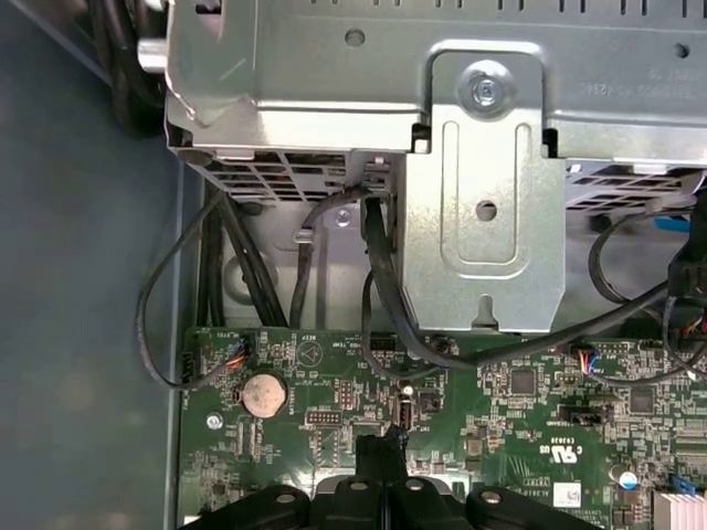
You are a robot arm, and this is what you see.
the drive cage located at (475, 199) observed depth (inches): 5.1
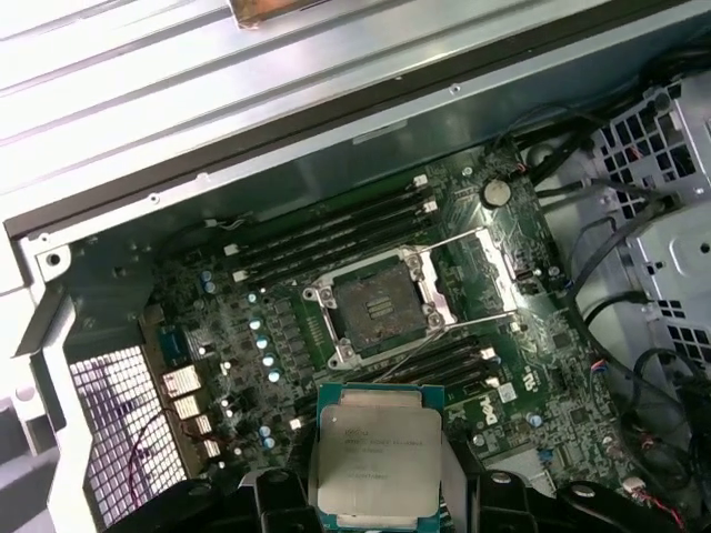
the motherboard located at (223, 289) observed depth (inches): 13.2
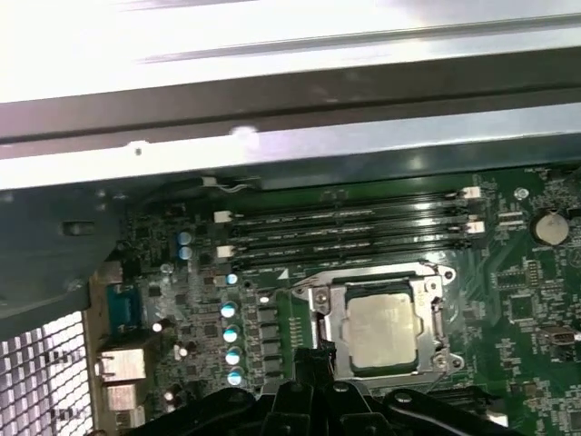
the case wall located at (272, 36) observed depth (inches): 9.7
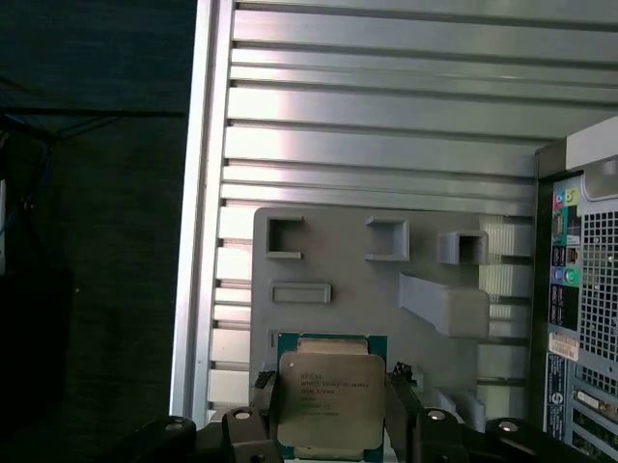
the grey fixture plate located at (386, 288) observed depth (inches): 14.4
